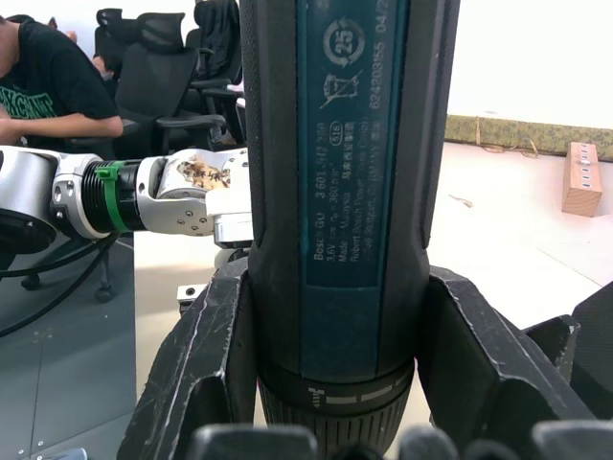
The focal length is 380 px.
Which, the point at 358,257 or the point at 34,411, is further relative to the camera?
the point at 34,411

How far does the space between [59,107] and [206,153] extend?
3.734ft

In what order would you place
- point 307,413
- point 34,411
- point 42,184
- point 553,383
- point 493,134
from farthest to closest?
point 34,411 → point 493,134 → point 42,184 → point 307,413 → point 553,383

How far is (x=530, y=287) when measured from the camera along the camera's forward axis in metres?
0.322

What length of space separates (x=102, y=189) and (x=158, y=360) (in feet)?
0.795

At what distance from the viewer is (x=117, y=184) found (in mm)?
265

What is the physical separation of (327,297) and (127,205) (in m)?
0.241

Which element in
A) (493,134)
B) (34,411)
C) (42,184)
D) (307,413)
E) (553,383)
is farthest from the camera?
(34,411)

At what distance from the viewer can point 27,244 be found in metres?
0.270

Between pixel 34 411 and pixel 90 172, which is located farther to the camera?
pixel 34 411

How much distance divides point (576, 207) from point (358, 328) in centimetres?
46.5

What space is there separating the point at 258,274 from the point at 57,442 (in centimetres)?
120.1

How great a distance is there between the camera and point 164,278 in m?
0.356

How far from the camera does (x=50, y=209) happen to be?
0.879ft

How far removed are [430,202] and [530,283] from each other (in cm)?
31.5

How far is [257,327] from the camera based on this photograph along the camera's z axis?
7.9 centimetres

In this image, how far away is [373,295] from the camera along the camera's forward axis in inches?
2.67

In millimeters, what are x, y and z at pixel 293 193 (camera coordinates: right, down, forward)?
(-3, -5, 63)

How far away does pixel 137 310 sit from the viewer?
0.324 m

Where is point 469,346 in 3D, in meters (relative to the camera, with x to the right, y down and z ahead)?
(0.026, 0.020, 0.062)

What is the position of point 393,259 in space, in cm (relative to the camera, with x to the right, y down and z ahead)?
(1.4, 0.6, 6.6)

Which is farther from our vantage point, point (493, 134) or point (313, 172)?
point (493, 134)

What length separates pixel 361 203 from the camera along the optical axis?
0.203 ft
